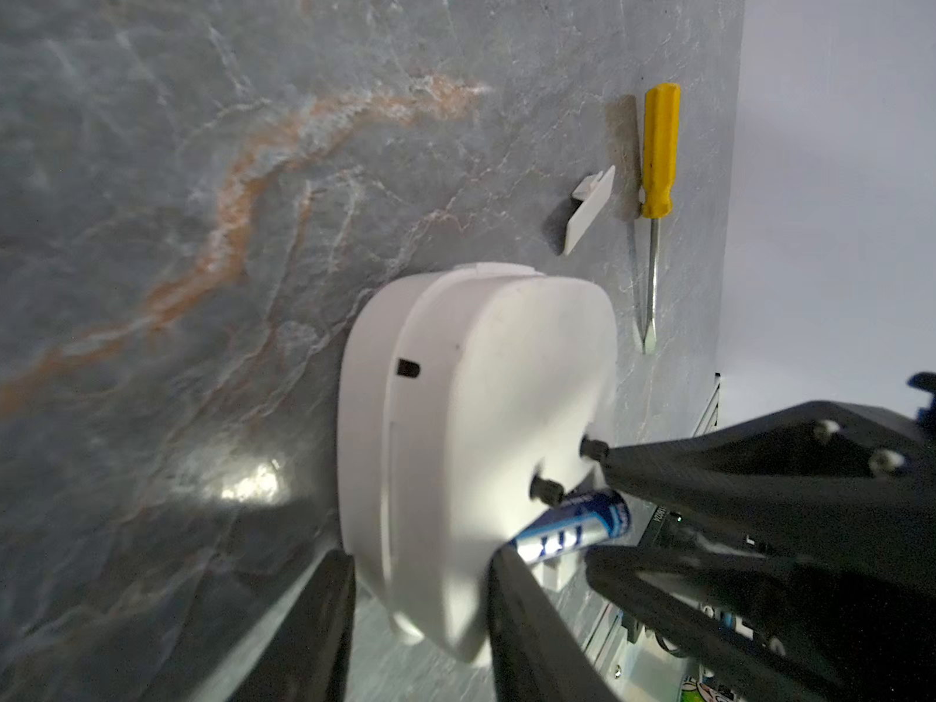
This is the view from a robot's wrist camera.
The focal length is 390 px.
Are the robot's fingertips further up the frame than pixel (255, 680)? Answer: yes
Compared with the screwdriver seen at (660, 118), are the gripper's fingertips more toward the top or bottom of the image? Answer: bottom
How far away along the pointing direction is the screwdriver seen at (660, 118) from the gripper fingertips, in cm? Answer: 18.5
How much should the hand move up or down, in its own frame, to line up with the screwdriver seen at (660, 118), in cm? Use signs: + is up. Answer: 9.5
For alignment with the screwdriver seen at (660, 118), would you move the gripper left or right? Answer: right
